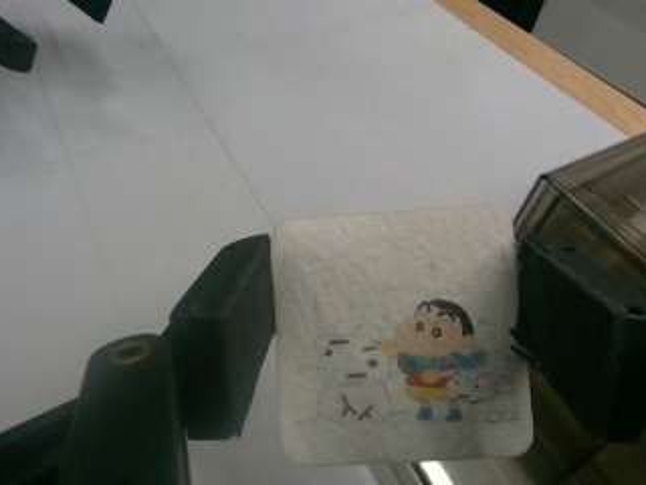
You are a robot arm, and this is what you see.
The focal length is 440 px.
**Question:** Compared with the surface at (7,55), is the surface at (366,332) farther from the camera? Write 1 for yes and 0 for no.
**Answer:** 0

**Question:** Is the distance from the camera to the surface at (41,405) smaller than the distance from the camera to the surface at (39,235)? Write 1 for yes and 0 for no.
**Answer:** 1

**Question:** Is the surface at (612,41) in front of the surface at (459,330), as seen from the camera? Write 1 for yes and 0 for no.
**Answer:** 0

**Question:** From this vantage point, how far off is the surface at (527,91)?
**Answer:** 38.0 cm.

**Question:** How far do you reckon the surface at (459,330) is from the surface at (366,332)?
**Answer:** 1.8 cm.

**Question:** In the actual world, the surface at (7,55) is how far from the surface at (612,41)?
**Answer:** 173.9 cm.

